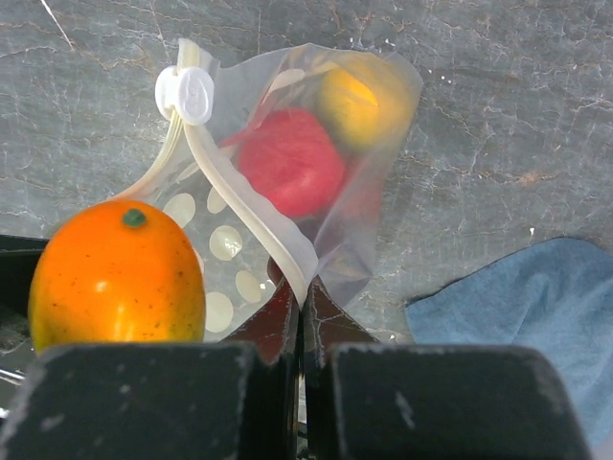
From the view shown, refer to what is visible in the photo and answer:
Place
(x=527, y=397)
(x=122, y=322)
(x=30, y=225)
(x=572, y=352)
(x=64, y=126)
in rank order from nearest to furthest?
(x=527, y=397) < (x=122, y=322) < (x=64, y=126) < (x=30, y=225) < (x=572, y=352)

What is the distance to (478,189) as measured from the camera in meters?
0.372

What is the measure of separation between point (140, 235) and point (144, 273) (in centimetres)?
1.4

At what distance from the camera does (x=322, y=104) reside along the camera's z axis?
33.1 centimetres

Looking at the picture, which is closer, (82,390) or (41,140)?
(82,390)

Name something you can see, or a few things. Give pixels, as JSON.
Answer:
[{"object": "red fruit", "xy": [287, 161]}, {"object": "spotted bag", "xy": [317, 164]}, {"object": "white slider", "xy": [185, 93]}]

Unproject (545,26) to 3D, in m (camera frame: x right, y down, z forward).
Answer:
(0.212, -0.181, 0.328)

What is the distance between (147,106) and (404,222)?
26.8 cm

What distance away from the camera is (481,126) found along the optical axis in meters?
0.353

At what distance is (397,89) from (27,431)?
35.8cm

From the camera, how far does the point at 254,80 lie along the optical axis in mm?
326

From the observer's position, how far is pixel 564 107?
0.351 metres

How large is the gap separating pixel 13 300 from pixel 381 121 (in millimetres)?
303

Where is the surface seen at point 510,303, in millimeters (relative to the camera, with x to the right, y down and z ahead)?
(214, 75, 387)

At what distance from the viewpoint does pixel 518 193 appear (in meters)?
0.375

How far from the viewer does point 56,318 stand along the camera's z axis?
0.115 metres

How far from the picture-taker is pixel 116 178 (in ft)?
1.163

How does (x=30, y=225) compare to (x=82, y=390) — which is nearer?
(x=82, y=390)
